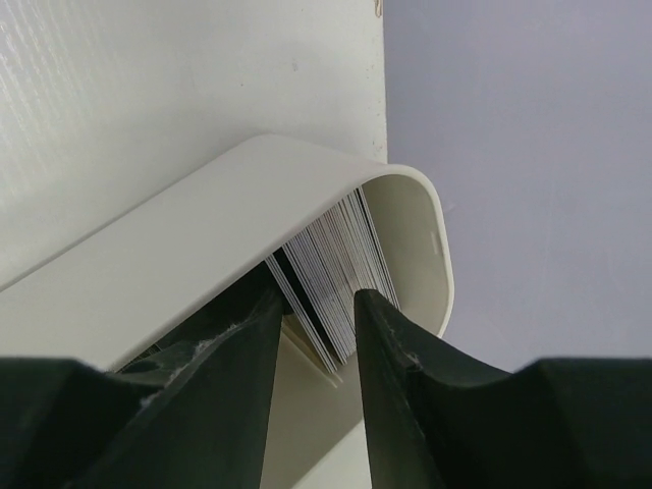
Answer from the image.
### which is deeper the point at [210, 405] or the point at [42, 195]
The point at [42, 195].

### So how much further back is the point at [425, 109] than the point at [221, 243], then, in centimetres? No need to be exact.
About 13 cm.

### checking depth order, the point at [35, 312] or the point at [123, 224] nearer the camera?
The point at [35, 312].

